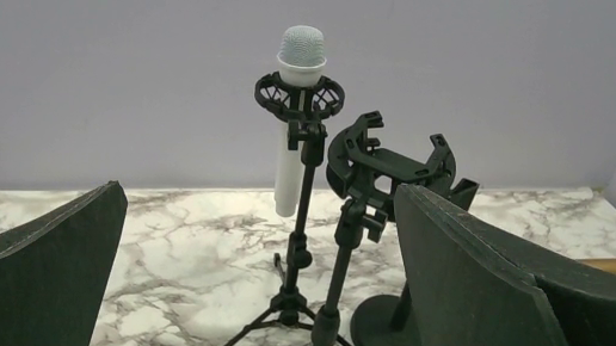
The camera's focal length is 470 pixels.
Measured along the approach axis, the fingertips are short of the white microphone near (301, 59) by 270 millimetres.
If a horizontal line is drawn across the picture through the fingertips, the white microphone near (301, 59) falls above it.
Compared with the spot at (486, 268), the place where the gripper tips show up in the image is higher.
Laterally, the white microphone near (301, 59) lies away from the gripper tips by 25 millimetres to the right.
